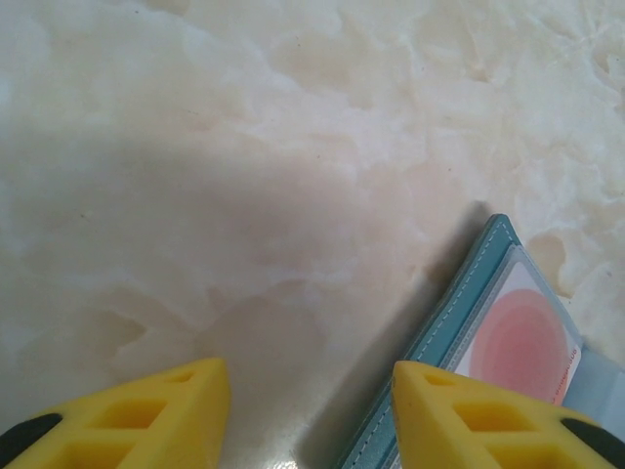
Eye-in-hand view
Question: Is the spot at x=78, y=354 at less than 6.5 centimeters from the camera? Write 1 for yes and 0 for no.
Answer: 0

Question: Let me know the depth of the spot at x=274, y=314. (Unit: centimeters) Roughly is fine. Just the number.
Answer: 10

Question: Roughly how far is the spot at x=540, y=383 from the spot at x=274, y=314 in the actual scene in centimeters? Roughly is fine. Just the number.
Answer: 10

